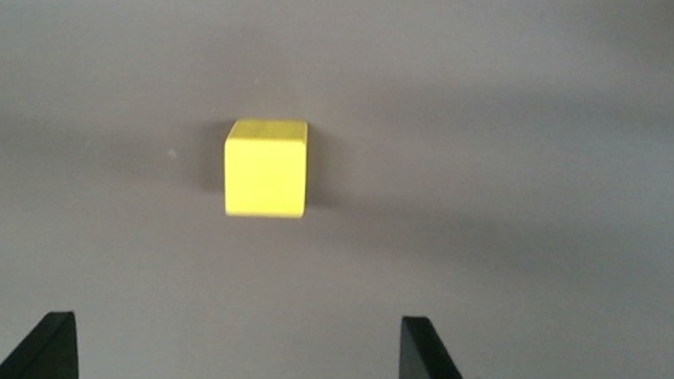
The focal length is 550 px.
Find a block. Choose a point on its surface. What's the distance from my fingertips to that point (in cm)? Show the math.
Where the fingertips would meet: pixel (243, 329), depth ≈ 16.4 cm
Block: pixel (264, 167), depth ≈ 34.0 cm
Forward = object depth − fingertip depth = 34.0 − 16.4 = 17.6 cm
Right of the fingertips ≈ 0.1 cm
Down from the fingertips ≈ -3.6 cm
Straight-line distance = √(forward² + right² + down²) = √(17.6² + 0.1² + (-3.6)²) = 18.0 cm
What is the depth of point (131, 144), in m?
0.39
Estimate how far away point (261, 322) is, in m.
0.42
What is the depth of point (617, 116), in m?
0.36
